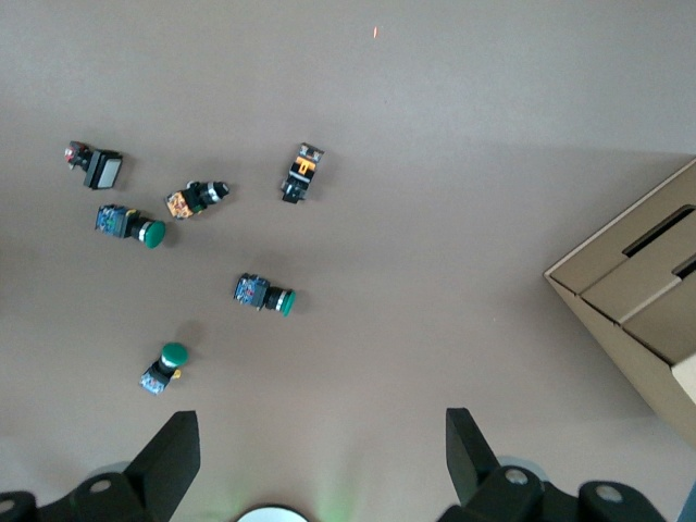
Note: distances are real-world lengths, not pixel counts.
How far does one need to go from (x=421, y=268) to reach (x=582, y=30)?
34.8 centimetres

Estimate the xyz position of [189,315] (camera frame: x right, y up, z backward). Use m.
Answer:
(-0.236, -0.078, -0.615)

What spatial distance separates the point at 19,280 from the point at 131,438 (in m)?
0.300

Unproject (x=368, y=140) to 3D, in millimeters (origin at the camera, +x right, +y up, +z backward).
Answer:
(22, 156, -539)

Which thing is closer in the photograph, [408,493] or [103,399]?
[103,399]

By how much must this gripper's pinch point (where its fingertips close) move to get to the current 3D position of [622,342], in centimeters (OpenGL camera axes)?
(30.3, -2.6, -28.5)

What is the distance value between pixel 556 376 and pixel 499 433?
12.8 cm

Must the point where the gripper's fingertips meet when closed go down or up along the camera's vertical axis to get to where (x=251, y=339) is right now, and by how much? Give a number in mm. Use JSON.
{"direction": "down", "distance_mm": 55}

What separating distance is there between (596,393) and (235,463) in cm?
58.7

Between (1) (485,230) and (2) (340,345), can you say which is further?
(2) (340,345)

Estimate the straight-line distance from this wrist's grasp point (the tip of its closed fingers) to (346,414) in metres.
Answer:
0.529

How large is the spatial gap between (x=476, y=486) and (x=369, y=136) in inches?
18.84

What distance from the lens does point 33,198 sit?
56.7 cm

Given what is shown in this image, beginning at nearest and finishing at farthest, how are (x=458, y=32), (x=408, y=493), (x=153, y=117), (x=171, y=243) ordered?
1. (x=458, y=32)
2. (x=153, y=117)
3. (x=171, y=243)
4. (x=408, y=493)

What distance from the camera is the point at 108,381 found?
650mm

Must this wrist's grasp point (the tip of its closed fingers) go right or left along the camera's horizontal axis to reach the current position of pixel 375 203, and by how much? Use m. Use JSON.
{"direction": "right", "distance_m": 0.044}

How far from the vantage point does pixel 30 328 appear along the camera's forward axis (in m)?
0.625

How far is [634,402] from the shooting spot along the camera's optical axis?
648 millimetres

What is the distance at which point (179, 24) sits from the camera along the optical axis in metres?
0.503

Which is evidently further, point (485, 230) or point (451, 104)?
point (485, 230)

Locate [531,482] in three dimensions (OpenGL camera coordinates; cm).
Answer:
(4.4, -5.3, -10.1)

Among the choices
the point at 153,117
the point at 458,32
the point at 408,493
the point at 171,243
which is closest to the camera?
the point at 458,32

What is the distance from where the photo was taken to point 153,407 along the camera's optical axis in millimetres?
663

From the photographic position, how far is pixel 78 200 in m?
0.567

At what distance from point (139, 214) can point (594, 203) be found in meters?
0.613

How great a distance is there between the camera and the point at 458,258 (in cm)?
58.3

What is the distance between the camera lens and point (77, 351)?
636 millimetres
